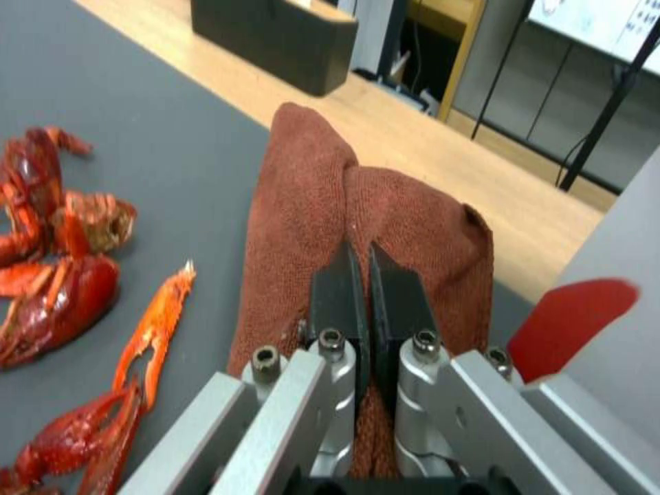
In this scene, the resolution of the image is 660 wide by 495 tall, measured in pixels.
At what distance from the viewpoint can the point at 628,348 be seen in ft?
0.446

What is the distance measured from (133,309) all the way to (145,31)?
1.293 ft

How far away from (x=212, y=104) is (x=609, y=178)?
2.517 m

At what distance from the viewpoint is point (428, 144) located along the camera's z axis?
0.470 metres

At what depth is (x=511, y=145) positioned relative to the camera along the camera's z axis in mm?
2363

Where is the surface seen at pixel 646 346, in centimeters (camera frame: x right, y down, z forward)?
(12.2, 2.9, 12.8)

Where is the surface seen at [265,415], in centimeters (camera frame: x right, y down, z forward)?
(-1.3, 2.6, 6.8)

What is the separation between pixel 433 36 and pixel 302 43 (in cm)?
192.3

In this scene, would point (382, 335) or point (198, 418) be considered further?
point (382, 335)

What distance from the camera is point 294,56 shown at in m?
0.458

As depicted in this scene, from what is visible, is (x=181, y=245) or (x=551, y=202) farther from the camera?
(x=551, y=202)

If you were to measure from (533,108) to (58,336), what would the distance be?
2624mm

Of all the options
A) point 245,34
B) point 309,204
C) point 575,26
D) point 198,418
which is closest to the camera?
point 198,418

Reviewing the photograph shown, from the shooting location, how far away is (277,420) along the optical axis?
0.067 m

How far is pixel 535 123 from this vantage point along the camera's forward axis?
7.300 ft

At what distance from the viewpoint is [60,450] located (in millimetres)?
132

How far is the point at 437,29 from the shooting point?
202.1cm

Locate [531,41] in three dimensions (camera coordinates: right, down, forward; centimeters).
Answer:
(125.2, -96.7, 206.3)

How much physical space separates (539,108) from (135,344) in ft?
8.511

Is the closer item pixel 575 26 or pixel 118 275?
pixel 118 275

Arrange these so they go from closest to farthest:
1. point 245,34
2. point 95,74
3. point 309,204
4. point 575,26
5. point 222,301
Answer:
point 309,204 → point 222,301 → point 95,74 → point 245,34 → point 575,26

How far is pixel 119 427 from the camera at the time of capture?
13.5cm

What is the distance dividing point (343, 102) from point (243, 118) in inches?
6.63
